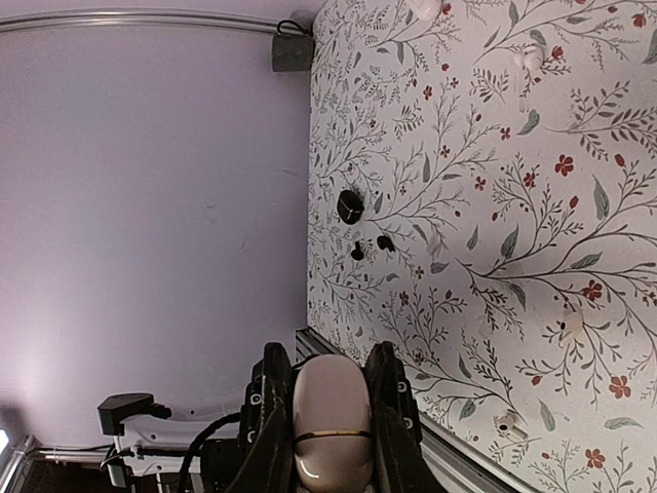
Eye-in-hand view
> What distance is the table near (493, 205) from the camera at?
11.5 inches
> Estimate the camera's range to pixel (330, 13).
24.3 inches
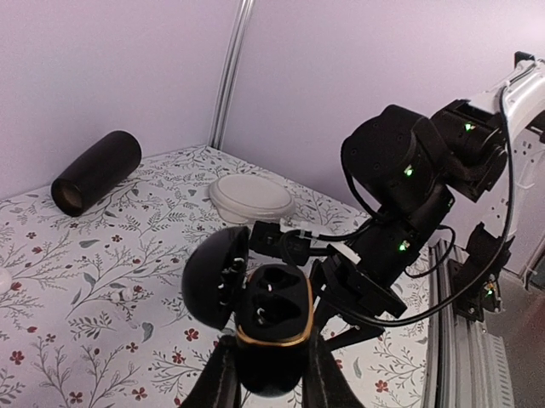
> What distance is the black charging case near (272, 326) from the camera at?
2.9 inches
> Estimate the camera's range to the white round dish near (251, 198).
22.4 inches
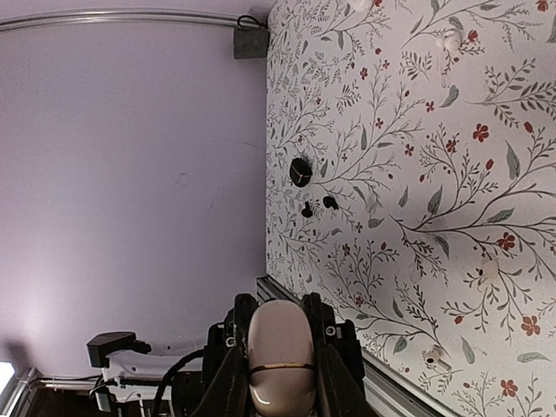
> What distance is pixel (420, 172) from the camera at?
11.3 inches
> Estimate the camera's range to pixel (483, 188).
8.5 inches
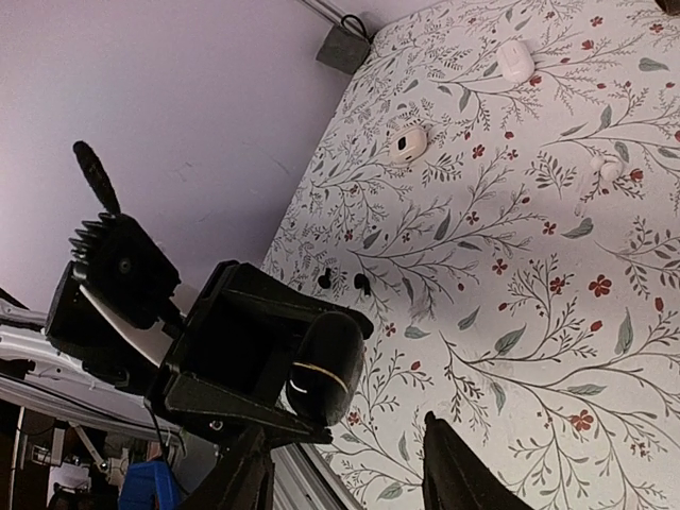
> What distance is the earbuds near (324, 281) from the camera at?
18.8 inches
> Estimate the camera's range to the case near (324, 367).
4.9 inches
